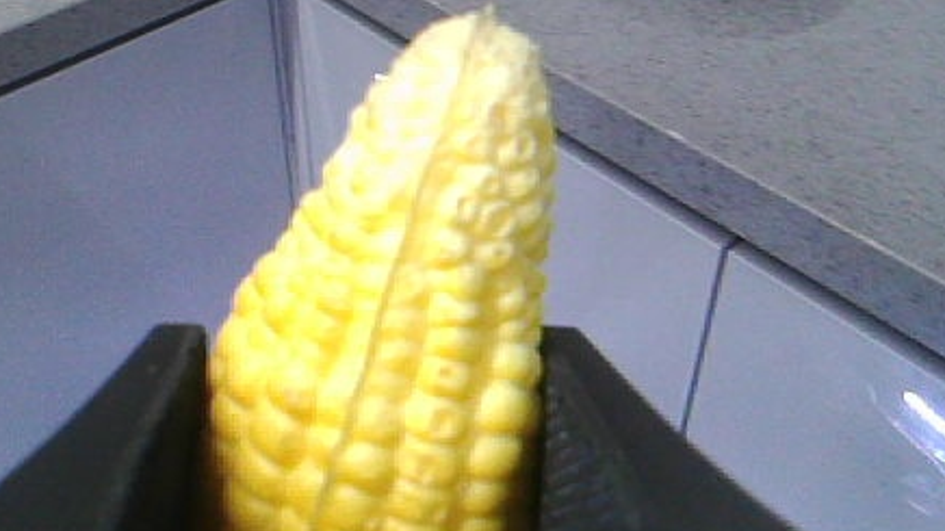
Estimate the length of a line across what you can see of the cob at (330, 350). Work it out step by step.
True size ≈ 3.2 cm
Endpoints: (215, 344), (537, 363)
Size in pixels = √((537 − 215)² + (363 − 344)²) = 323 px
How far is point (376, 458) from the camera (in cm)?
9.5
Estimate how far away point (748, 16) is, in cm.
67.8
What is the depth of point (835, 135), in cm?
58.4
